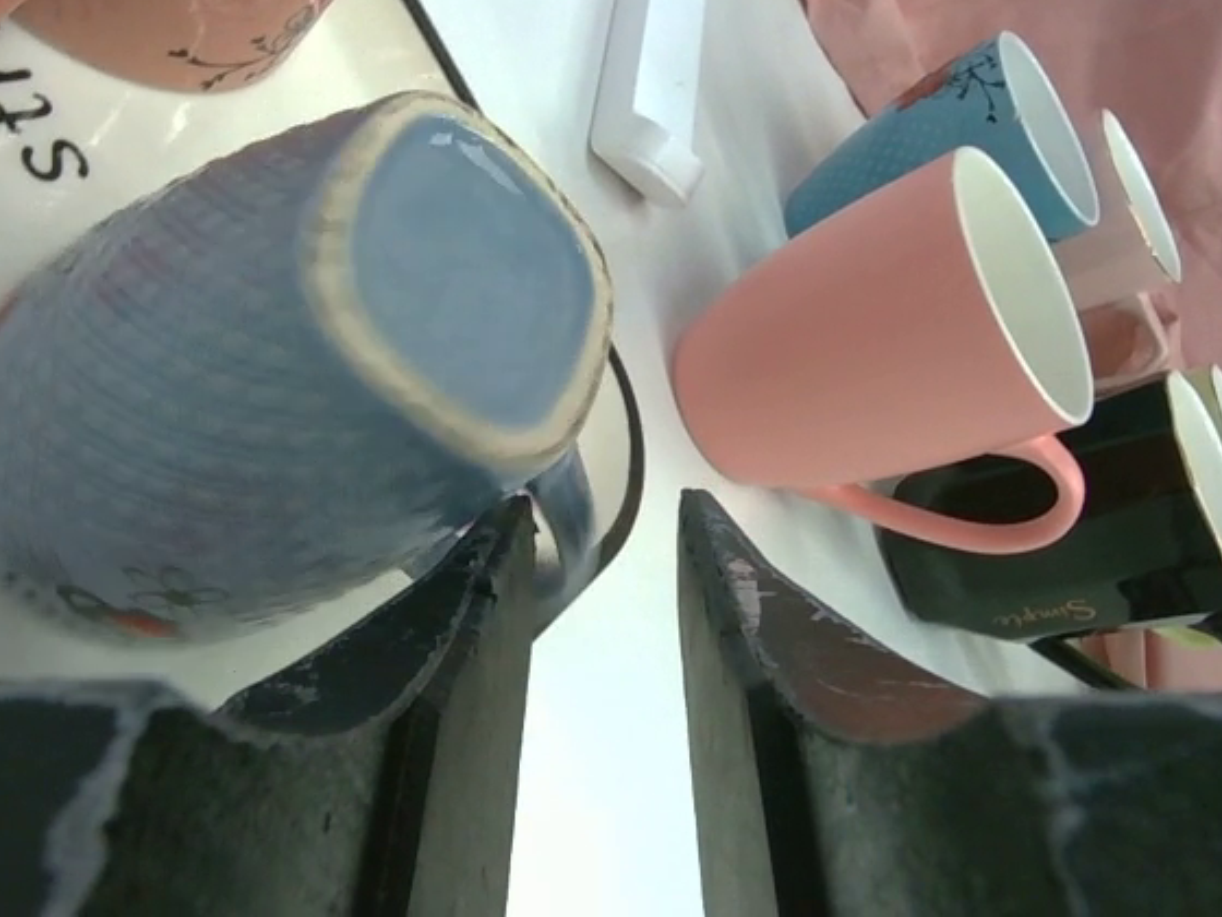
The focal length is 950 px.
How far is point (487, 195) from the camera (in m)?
0.114
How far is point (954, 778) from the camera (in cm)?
3.8
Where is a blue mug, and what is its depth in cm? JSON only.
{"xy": [291, 370], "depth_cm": 9.9}
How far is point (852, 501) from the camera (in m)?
0.301
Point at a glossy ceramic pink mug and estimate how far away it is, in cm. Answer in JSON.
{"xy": [882, 361], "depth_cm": 24.2}
